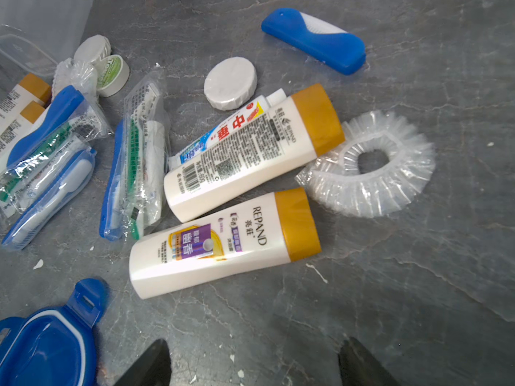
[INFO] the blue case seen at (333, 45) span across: 3.0 cm.
